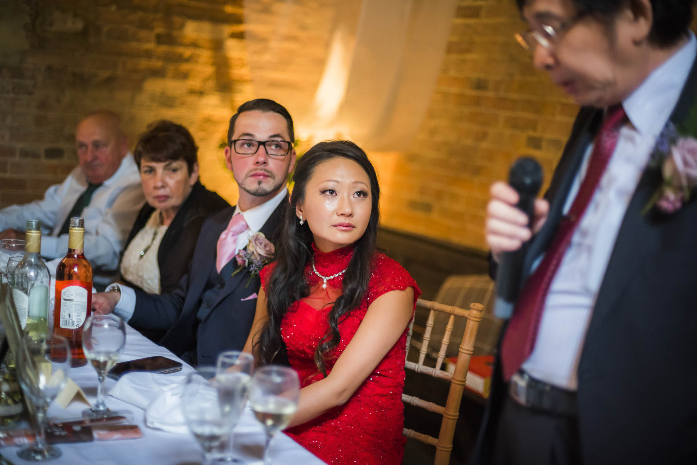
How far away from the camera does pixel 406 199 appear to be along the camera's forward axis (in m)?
4.73

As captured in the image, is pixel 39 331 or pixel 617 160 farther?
pixel 39 331

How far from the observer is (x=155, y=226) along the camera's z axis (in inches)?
115

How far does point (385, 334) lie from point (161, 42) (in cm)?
355

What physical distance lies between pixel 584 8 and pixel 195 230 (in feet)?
6.89

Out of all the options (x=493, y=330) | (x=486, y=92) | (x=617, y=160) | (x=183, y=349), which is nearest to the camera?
(x=617, y=160)

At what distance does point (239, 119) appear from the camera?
2424 mm

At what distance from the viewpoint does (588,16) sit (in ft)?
2.93

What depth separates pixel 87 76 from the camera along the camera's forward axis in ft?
13.9

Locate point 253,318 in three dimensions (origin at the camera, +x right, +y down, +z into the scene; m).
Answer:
(-0.34, 0.31, 2.19)

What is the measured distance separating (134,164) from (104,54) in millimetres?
1244

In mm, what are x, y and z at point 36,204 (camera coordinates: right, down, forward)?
(-1906, -170, 3699)

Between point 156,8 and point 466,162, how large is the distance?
8.15 ft

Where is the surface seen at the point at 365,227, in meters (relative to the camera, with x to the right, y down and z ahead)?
(0.05, -0.01, 1.81)

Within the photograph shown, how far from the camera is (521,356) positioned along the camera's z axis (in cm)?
102

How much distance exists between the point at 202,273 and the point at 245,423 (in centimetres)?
118

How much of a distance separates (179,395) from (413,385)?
1.63 m

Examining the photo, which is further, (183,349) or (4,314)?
(183,349)

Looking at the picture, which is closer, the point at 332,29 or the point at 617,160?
the point at 617,160

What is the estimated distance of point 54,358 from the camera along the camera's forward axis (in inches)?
45.4

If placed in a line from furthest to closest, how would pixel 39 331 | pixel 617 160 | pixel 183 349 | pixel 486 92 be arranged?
pixel 486 92, pixel 183 349, pixel 39 331, pixel 617 160

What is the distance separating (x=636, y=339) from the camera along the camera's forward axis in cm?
92

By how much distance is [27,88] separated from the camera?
4.08 m
